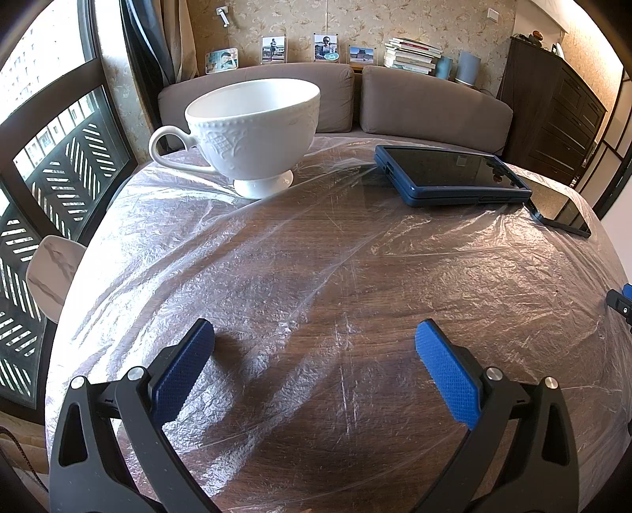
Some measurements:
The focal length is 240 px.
The camera sees the spot at (275,322) at a depth of 11.2 centimeters.
When the spot at (162,127) and the spot at (280,453) are compared by camera distance, the farther is the spot at (162,127).
Seen from the camera, the spot at (471,415) lies at a depth of 5.4 centimeters.
The depth gap between the spot at (275,373) and the farther spot at (250,262) is 3.3 centimeters.
